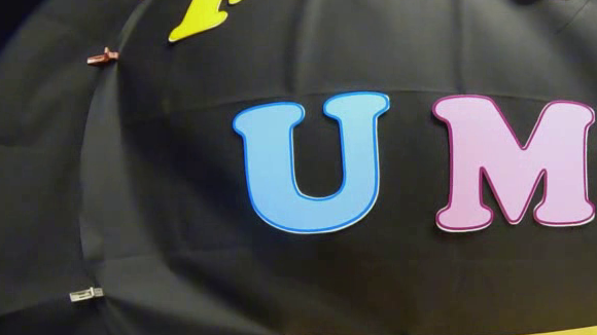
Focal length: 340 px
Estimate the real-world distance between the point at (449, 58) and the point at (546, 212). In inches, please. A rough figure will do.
17 in

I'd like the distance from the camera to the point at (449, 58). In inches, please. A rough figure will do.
24 in

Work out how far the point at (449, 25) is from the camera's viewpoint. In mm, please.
606 mm

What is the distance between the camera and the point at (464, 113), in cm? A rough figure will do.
59 cm

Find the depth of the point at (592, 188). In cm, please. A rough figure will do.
49 cm

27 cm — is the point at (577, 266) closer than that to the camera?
Nope

